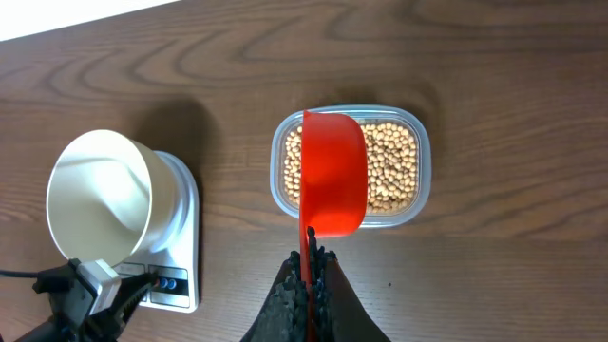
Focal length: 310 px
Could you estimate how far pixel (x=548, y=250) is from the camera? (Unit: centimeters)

31.4cm

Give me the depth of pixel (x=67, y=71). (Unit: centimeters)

54.3cm

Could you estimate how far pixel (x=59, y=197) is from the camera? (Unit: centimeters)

39.6cm

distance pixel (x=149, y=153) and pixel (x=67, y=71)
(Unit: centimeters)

32.5cm

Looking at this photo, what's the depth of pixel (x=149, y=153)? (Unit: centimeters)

37.4cm

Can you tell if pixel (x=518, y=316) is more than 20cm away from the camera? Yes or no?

Yes

